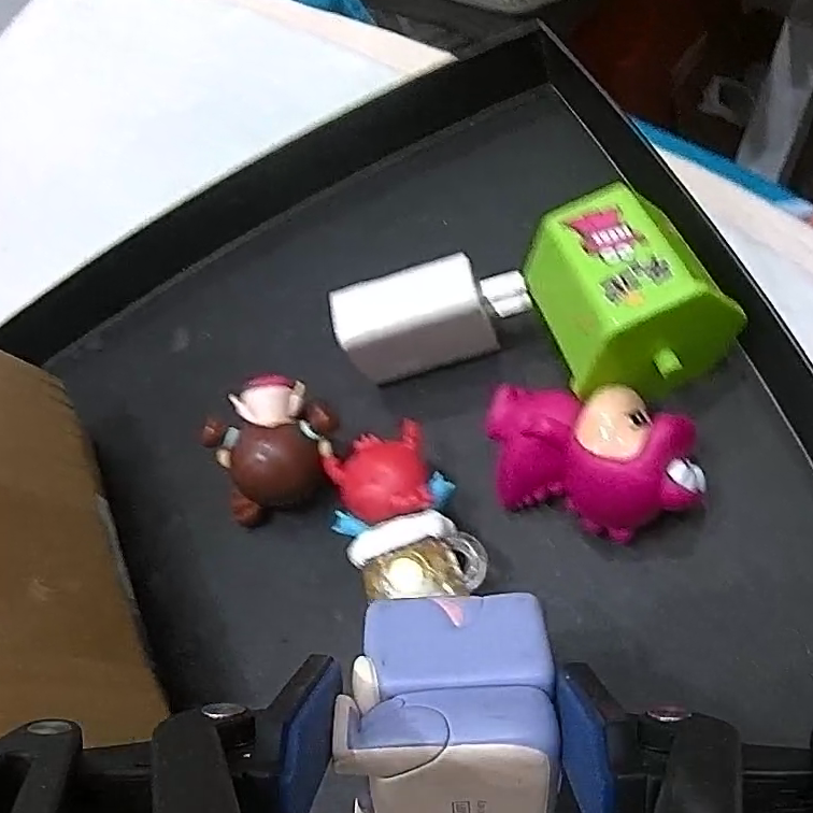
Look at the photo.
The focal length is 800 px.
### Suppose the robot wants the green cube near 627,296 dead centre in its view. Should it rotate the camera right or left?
Right

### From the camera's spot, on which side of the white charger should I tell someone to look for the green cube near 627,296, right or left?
Right

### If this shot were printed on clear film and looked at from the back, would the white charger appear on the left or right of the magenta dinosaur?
Right

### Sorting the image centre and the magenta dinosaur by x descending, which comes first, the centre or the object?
The object

